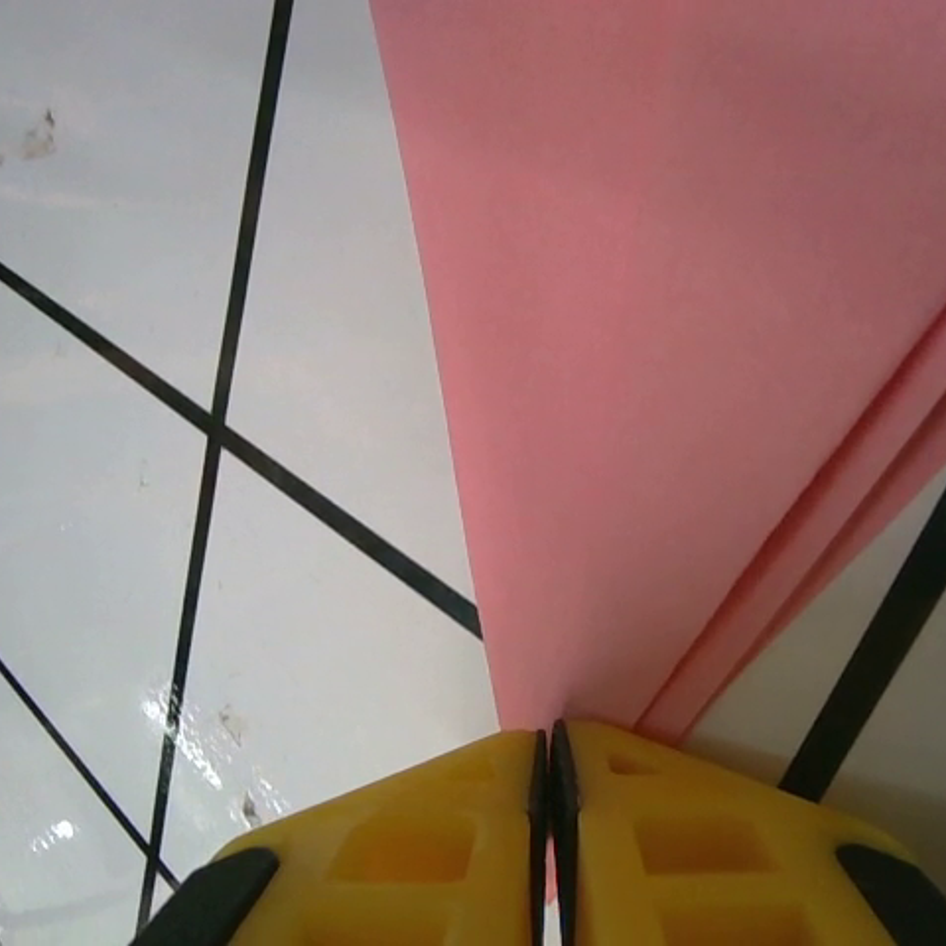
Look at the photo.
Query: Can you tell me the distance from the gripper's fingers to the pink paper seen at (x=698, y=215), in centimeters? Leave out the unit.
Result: 6.4
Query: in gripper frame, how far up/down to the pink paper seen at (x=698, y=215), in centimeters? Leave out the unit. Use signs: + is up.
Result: 6.2
